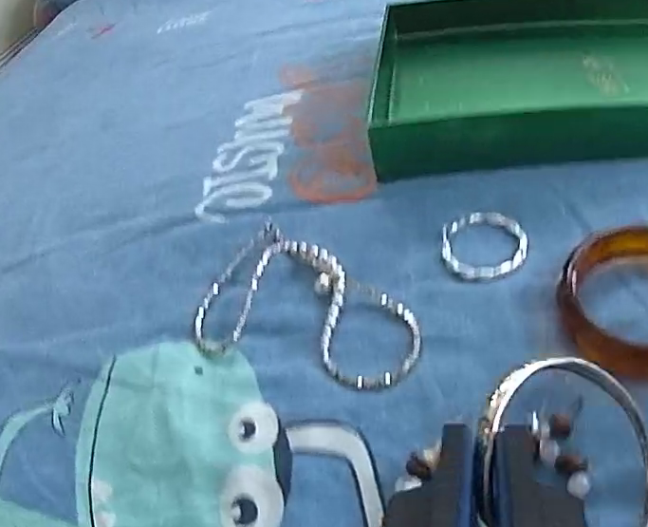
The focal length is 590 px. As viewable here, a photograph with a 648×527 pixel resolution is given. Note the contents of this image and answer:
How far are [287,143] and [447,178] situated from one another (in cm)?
11.9

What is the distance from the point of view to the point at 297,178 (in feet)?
1.112

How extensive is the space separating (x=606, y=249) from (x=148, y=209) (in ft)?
0.891

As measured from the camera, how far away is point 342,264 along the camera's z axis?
0.918 feet

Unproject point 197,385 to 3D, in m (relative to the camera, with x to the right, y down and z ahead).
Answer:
(-0.058, 0.052, 0.253)

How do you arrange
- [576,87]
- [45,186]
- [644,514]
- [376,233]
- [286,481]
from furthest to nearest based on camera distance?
[45,186]
[576,87]
[376,233]
[286,481]
[644,514]

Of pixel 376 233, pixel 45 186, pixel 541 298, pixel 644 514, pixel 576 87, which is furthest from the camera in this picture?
pixel 45 186

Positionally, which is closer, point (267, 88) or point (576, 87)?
point (576, 87)

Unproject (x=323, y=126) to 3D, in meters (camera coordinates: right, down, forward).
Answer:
(-0.003, -0.089, 0.378)

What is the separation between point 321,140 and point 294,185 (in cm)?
4.7

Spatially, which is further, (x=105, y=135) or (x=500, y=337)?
(x=105, y=135)

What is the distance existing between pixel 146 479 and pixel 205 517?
3.5cm

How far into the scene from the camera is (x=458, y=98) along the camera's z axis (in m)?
0.367

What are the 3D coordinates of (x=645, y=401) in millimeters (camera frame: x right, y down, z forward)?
(116, 51, 186)

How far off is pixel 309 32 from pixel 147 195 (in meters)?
0.255

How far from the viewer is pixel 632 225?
24.5 centimetres

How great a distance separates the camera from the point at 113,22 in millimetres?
849

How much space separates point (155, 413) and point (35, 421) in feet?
0.255

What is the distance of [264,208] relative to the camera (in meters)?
0.326

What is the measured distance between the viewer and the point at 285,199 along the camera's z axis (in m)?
0.326

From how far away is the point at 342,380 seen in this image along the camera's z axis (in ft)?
0.770

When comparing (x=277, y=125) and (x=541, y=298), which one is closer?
(x=541, y=298)

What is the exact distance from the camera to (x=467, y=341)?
9.05 inches
